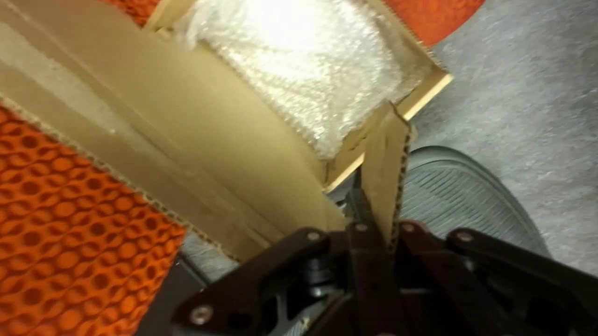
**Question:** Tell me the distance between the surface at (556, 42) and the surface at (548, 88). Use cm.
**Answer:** 11.3 cm

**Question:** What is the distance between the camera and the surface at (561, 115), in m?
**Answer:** 0.888 m

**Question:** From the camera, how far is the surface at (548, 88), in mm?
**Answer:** 857 mm

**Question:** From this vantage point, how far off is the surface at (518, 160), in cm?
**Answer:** 97.2 cm

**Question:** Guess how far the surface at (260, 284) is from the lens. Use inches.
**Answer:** 3.8 in

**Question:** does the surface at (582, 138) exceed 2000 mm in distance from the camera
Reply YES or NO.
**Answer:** NO

